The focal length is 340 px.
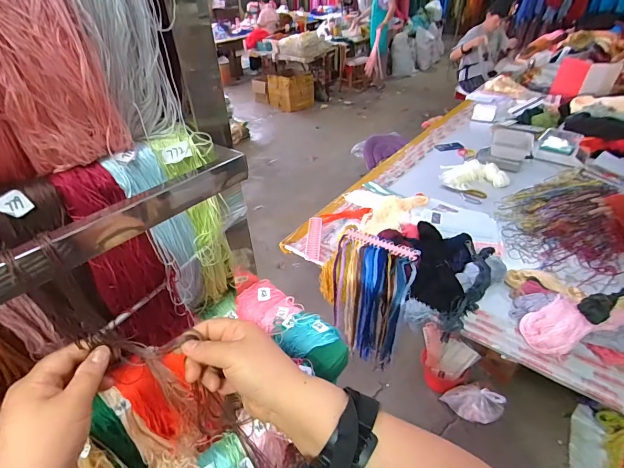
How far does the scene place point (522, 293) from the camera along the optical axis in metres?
1.183

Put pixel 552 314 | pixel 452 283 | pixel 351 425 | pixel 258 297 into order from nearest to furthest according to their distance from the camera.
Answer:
pixel 351 425 < pixel 258 297 < pixel 552 314 < pixel 452 283

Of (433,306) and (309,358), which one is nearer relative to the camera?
(309,358)

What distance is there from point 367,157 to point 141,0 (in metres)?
2.458

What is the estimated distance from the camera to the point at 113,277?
1.221 ft

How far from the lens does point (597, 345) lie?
1.047 meters

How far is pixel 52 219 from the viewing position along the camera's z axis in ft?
1.055

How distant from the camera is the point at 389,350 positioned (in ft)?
4.472

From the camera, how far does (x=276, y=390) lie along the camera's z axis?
30.4 cm

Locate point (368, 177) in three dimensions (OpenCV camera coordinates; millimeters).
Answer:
(319, -317, 1991)

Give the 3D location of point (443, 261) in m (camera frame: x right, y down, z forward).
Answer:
(0.479, 0.102, 1.266)

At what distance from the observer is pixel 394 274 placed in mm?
1249

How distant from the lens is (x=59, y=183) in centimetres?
32.9

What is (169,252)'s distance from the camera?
1.350 feet

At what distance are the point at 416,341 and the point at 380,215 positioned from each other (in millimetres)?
605

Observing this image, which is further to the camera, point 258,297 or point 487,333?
point 487,333

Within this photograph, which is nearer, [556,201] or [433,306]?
[433,306]

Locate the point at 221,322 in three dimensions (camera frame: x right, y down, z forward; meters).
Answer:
(-0.095, 0.093, 0.352)

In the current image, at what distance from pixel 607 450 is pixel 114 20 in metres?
2.086

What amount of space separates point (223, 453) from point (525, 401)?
1594 mm

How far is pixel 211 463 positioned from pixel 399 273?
0.965 m

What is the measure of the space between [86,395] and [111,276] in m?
0.128

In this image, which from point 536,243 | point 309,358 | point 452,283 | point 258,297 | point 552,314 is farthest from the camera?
point 536,243
